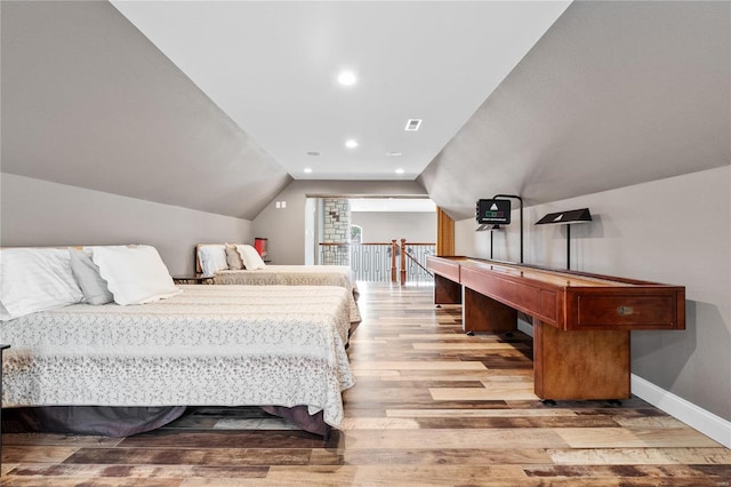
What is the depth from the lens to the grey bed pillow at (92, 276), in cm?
220.7
